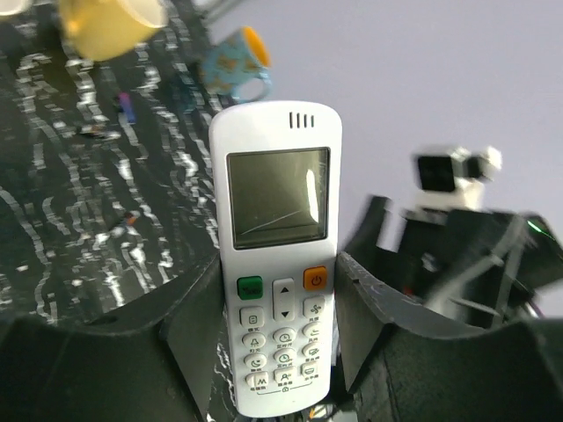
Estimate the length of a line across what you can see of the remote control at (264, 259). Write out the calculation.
Actual size ≈ 4.4 cm
Opposite edges: (221, 259), (335, 259)
Size in the image = 335 − 221 = 114 px
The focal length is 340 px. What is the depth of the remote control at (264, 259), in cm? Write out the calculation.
Depth = focal length × actual size ÷ size in the image = 340 × 4.4 ÷ 114 = 13.1 cm
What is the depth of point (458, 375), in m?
0.047
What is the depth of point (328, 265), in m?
0.136
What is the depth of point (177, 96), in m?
0.575
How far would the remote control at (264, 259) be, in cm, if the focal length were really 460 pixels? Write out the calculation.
Depth = focal length × actual size ÷ size in the image = 460 × 4.4 ÷ 114 = 17.8 cm
